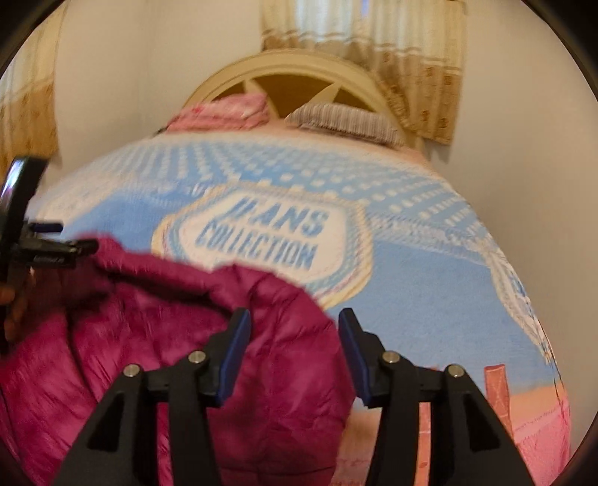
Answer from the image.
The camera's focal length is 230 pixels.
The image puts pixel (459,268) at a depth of 31 centimeters.
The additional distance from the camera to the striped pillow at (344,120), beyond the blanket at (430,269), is 74 centimeters.
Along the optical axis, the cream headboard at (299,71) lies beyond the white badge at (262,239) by 81 centimeters.
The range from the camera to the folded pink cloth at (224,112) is 103 centimeters.
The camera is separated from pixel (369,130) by 103 centimeters.
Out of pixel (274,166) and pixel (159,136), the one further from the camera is pixel (159,136).
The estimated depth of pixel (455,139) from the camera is 115 centimeters.
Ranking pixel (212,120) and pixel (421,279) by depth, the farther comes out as pixel (212,120).
